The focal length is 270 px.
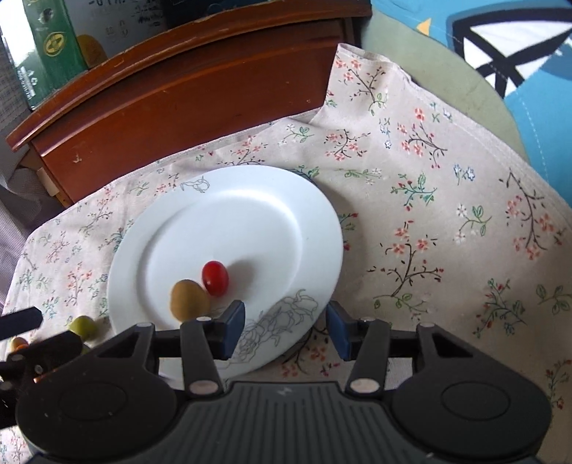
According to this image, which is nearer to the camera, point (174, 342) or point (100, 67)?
point (174, 342)

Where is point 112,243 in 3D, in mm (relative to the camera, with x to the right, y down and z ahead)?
(-190, 11, 257)

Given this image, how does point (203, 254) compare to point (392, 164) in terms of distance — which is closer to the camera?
point (203, 254)

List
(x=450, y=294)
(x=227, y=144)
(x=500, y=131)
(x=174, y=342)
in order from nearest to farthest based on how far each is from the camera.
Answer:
(x=174, y=342) < (x=500, y=131) < (x=450, y=294) < (x=227, y=144)

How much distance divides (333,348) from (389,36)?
28.1 cm

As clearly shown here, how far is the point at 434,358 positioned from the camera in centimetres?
6.3

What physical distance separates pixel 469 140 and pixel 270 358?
0.191m

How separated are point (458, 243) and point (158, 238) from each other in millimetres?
261

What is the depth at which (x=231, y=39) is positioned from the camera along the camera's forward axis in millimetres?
234

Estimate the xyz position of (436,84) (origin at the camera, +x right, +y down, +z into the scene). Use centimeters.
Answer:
(12.0, -11.9, 17.2)

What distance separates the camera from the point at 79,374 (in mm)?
48

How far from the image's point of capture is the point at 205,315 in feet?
0.582

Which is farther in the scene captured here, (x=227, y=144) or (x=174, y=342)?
(x=227, y=144)

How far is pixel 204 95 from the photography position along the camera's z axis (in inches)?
10.98

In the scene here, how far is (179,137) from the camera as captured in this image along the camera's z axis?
1.020 feet

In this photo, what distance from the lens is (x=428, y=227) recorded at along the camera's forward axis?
0.658 feet

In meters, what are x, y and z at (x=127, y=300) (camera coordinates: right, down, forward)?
(-0.132, 0.056, 0.195)

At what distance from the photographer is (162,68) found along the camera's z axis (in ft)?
0.781

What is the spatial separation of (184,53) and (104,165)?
18.5 cm

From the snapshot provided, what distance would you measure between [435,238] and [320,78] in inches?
8.85

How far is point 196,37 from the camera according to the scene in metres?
0.213

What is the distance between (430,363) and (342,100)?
0.289 meters

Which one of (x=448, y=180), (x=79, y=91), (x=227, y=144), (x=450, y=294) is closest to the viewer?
(x=450, y=294)
